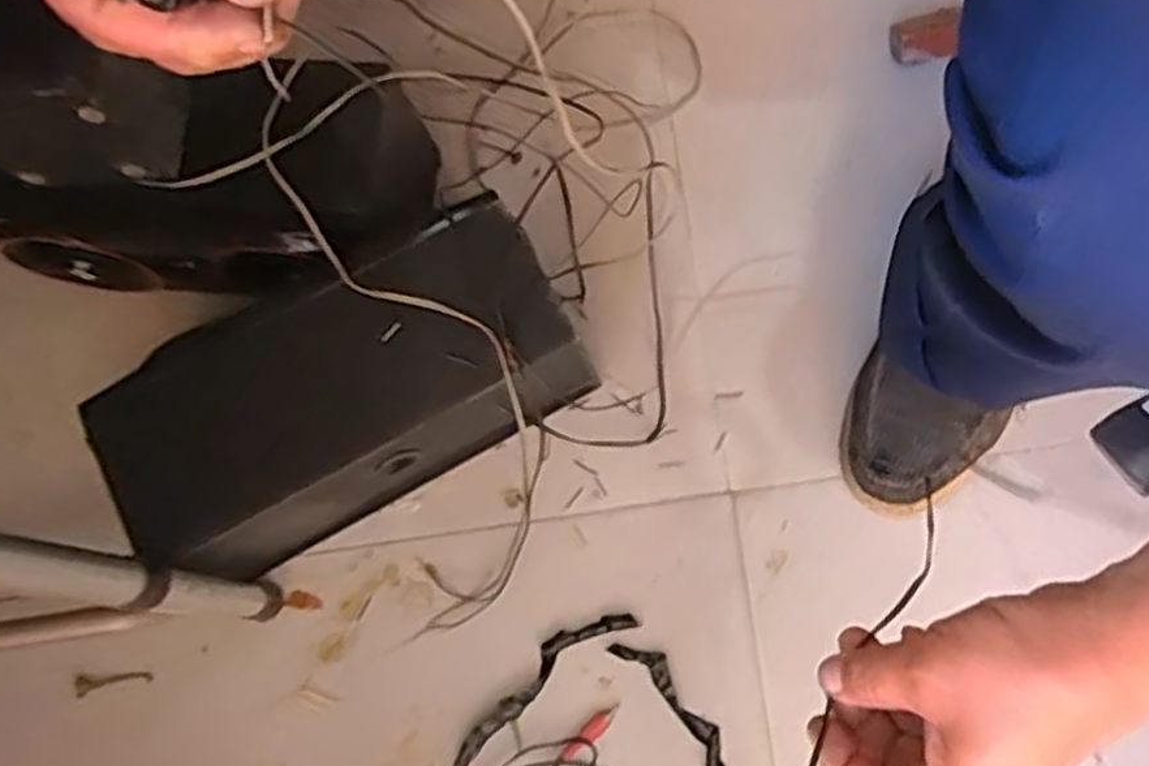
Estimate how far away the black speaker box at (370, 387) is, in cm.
60.9
